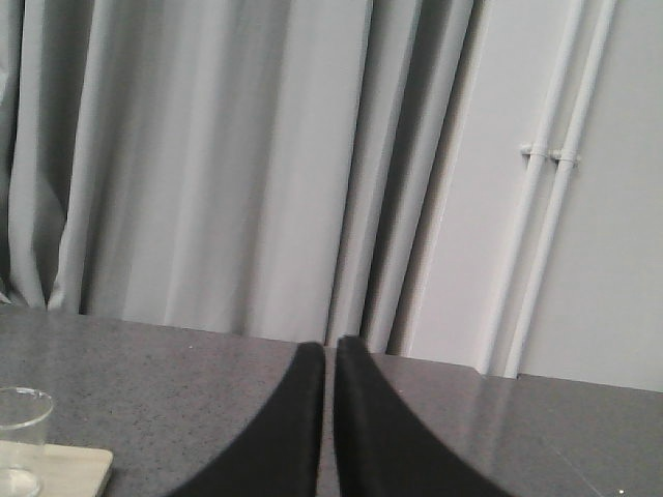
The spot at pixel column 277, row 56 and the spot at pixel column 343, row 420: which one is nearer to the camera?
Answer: spot at pixel column 343, row 420
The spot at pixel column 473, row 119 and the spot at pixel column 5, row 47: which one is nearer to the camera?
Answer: spot at pixel column 5, row 47
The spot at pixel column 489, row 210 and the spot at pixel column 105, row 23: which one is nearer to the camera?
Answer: spot at pixel column 105, row 23
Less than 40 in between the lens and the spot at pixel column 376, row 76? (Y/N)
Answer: Y
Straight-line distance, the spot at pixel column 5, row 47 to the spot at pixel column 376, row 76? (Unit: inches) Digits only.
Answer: 18.3
